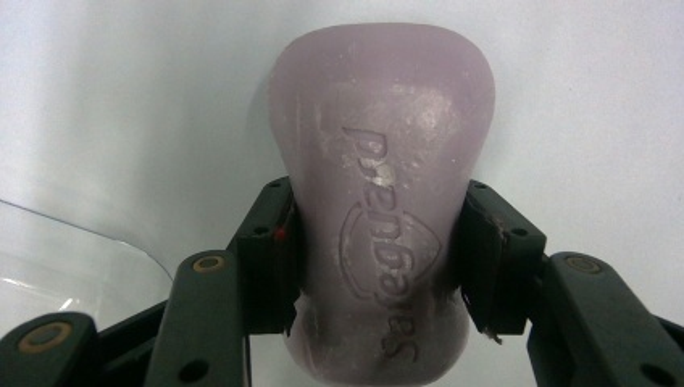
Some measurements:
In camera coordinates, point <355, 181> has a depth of 6.2 cm.
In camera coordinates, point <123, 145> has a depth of 10.3 cm.
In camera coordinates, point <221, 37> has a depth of 9.4 cm.
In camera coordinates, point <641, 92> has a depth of 9.6 cm.
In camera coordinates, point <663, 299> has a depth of 11.6 cm.
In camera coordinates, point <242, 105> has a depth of 9.9 cm.
